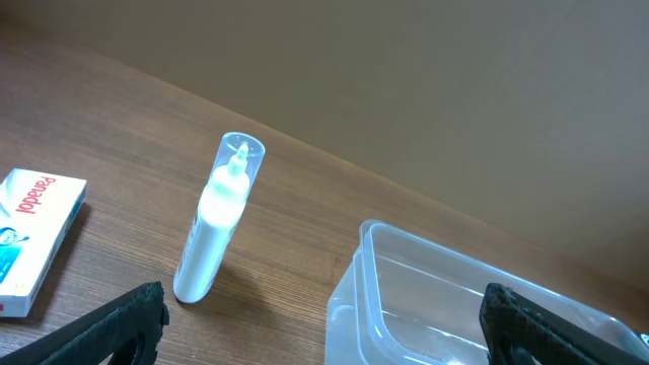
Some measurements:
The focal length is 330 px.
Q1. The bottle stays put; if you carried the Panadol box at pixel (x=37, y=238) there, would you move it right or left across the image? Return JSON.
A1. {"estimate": "right"}

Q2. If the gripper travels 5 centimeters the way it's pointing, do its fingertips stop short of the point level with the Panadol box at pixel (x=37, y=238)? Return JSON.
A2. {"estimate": true}

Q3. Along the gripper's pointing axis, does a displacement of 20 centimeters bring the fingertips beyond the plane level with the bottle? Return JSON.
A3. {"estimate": true}

